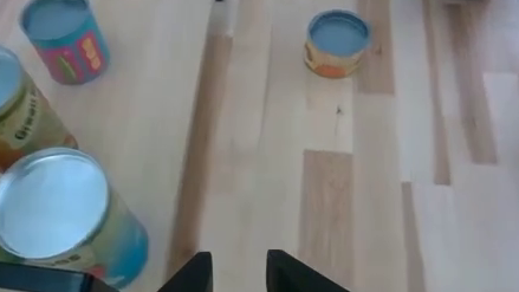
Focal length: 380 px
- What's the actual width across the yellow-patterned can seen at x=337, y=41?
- 5.8 centimeters
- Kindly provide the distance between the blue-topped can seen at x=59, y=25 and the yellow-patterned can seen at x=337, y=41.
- 27.3 centimeters
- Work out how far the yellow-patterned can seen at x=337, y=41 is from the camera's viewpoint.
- 39.4 centimeters
